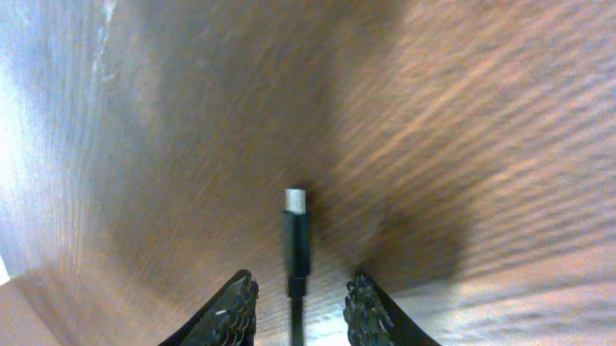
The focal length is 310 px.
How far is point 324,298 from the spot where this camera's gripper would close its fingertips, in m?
0.021

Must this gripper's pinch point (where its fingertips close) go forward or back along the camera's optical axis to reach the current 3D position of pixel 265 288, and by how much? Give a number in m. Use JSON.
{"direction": "forward", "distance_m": 0.037}

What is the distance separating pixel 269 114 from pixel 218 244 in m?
0.074

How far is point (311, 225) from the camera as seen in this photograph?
0.331 feet

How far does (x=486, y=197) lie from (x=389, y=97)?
3.0 cm

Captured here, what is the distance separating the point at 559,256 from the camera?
0.209 feet

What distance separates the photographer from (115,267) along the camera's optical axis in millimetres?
244

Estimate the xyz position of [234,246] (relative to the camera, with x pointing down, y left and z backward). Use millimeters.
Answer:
(31, 30, -132)

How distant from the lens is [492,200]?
0.067 metres

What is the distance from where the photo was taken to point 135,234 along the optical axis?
0.627ft

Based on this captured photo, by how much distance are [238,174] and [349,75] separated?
5.6 centimetres

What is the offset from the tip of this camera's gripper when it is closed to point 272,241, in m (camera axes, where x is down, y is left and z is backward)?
(-0.009, 0.012, -0.021)

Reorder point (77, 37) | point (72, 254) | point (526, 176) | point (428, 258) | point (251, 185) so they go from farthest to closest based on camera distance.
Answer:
1. point (72, 254)
2. point (77, 37)
3. point (251, 185)
4. point (428, 258)
5. point (526, 176)

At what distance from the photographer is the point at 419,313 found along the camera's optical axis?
90mm

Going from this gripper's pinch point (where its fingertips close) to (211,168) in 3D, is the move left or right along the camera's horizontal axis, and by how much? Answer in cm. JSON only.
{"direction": "left", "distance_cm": 3.6}

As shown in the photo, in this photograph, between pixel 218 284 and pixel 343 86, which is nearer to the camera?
pixel 343 86

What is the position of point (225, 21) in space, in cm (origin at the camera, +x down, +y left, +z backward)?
(-4.2, 2.2, -8.8)

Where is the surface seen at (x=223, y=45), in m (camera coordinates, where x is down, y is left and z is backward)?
(-0.037, 0.024, -0.092)

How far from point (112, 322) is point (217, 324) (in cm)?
35.2

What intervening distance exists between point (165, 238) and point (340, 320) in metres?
0.106

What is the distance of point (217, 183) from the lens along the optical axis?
121 mm

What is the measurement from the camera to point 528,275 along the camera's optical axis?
0.069 m

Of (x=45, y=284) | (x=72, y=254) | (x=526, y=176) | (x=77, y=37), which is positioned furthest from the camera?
(x=45, y=284)

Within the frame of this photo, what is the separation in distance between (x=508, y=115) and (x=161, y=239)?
17.1 cm

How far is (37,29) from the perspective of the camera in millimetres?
153

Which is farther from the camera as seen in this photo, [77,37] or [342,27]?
[77,37]

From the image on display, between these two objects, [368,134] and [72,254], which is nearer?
[368,134]
